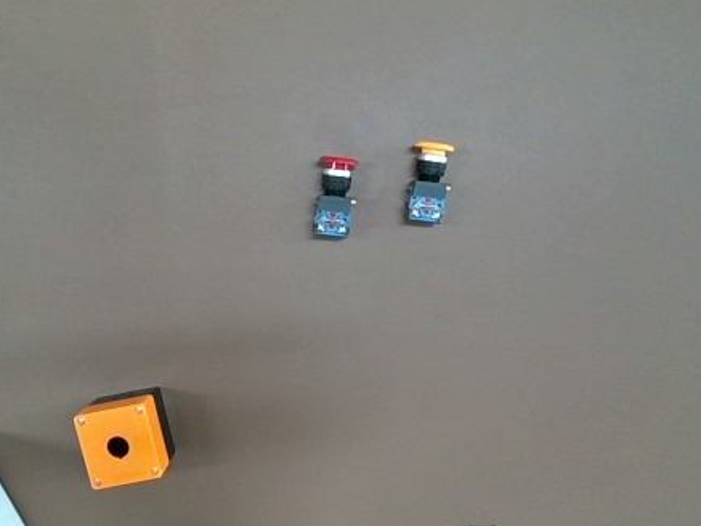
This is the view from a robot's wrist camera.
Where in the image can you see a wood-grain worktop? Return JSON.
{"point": null}

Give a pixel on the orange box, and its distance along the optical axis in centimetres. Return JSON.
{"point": [124, 440], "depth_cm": 59.4}

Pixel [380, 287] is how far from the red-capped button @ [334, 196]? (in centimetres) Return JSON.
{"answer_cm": 10.8}

